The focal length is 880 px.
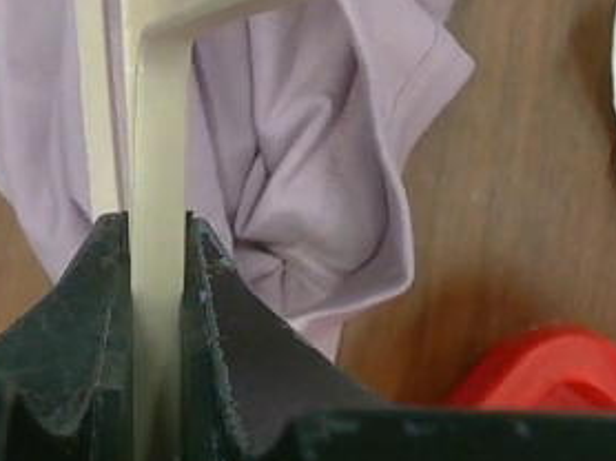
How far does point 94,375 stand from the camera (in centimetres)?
8.0

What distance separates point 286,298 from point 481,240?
0.079 metres

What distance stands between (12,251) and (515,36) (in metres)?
0.207

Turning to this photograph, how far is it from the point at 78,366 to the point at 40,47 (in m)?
0.227

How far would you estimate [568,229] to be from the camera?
33.5cm

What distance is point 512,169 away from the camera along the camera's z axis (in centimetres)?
33.3

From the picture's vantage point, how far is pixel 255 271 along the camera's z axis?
30.8 centimetres

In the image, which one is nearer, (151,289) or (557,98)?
(151,289)

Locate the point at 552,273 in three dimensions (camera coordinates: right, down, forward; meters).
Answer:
(0.087, 0.015, 0.337)

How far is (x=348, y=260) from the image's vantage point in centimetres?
29.7

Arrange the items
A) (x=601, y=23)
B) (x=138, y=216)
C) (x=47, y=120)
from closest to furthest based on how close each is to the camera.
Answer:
(x=138, y=216) < (x=47, y=120) < (x=601, y=23)

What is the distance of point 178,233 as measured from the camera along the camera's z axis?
105mm

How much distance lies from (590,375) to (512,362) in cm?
2.1

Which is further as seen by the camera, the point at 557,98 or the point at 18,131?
the point at 557,98

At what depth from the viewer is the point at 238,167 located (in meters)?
0.304

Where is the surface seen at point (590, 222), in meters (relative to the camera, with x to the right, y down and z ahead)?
(0.100, -0.004, 0.335)

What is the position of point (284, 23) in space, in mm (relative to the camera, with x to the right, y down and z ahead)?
(-8, -67, 280)

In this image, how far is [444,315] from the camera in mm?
338

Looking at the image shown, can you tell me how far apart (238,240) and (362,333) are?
0.205 feet

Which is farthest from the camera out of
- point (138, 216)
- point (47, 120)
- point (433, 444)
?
point (47, 120)

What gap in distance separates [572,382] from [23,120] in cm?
18.8

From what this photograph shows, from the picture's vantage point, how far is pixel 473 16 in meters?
0.327
